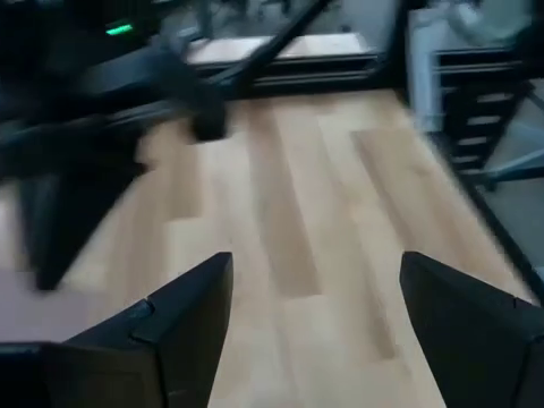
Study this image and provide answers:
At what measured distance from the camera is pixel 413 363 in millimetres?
277

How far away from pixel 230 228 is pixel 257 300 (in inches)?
3.28

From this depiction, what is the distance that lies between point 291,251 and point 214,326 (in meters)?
0.262

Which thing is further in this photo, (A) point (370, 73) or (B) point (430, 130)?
(A) point (370, 73)

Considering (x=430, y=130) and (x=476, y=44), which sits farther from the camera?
(x=476, y=44)

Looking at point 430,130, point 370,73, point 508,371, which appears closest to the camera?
point 508,371

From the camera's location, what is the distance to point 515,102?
1.874ft

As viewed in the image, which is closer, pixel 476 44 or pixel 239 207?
pixel 239 207

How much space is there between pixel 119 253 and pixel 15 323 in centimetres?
9.4

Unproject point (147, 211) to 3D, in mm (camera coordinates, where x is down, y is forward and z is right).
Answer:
(8, 380, -126)

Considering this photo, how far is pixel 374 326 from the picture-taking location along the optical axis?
29.7 cm

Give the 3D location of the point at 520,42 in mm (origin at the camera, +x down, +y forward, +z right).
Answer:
(-258, 564, 397)

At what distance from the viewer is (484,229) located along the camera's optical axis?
0.363 m

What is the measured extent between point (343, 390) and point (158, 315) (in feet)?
0.789

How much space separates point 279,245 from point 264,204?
2.13 inches

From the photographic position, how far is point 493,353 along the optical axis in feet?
0.214

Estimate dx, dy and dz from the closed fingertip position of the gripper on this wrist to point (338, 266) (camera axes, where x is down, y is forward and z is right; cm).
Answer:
(3.8, 22.6, 4.6)

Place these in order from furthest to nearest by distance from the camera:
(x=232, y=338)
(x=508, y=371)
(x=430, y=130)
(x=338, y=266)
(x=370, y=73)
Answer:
1. (x=370, y=73)
2. (x=430, y=130)
3. (x=338, y=266)
4. (x=232, y=338)
5. (x=508, y=371)

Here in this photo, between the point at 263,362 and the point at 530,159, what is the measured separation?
5.773ft

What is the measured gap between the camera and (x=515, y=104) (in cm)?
57.3

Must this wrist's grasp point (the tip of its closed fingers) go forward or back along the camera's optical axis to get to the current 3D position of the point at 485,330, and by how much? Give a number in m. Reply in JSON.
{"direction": "back", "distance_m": 0.042}

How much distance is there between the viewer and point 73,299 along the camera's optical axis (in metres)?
0.316

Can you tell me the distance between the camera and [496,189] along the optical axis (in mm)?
1608

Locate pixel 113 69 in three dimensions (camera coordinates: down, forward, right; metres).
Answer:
(-0.059, 0.163, -0.069)

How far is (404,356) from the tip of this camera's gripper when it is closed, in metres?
0.217

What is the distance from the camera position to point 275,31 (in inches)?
18.54

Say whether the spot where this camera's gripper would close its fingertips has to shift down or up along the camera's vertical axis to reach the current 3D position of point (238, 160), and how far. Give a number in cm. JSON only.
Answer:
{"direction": "up", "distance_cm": 7.1}
